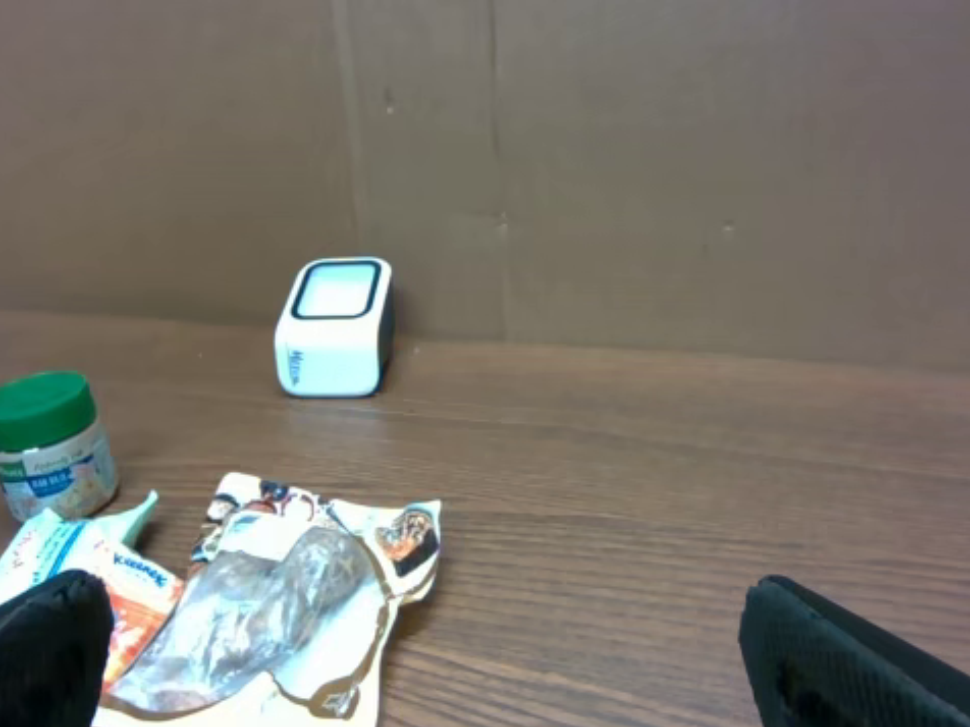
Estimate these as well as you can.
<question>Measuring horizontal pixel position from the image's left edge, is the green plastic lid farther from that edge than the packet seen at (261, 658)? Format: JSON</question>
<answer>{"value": "no"}</answer>
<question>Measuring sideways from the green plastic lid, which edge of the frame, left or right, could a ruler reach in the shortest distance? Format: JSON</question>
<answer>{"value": "left"}</answer>
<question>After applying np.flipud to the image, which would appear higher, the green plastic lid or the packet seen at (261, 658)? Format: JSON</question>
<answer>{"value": "the packet"}</answer>
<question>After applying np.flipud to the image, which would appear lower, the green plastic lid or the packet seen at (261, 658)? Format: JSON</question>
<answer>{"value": "the green plastic lid"}</answer>
